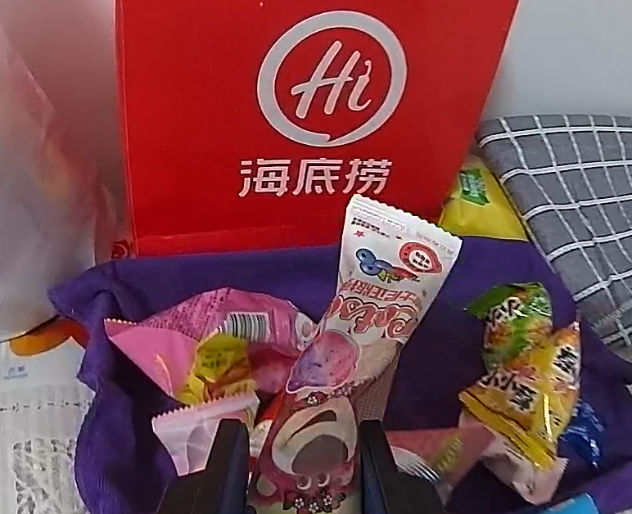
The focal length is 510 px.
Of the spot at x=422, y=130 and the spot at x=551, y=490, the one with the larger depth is the spot at x=422, y=130.
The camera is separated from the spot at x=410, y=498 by 0.083 meters.
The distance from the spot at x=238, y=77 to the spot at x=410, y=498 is 0.218 meters.
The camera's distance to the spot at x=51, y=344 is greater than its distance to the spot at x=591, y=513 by 0.085 meters.
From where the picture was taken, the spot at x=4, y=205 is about 0.217 meters away.
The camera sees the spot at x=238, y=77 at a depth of 0.244 meters.
